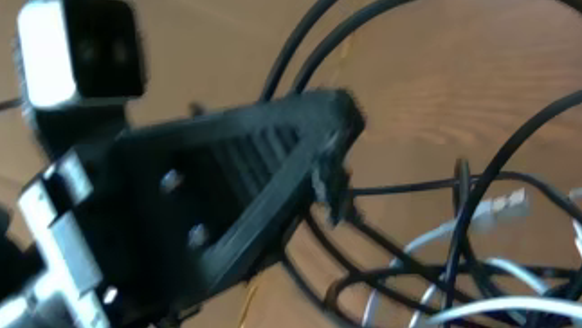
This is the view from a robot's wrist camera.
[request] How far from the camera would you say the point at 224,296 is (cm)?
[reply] 106.2 cm
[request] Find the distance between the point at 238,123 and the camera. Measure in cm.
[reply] 19.0 cm
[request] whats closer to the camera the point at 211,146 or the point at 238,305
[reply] the point at 211,146
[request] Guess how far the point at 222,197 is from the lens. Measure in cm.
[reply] 19.5 cm
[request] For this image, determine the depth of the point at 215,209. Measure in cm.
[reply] 19.6 cm
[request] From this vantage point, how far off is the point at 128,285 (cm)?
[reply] 19.5 cm
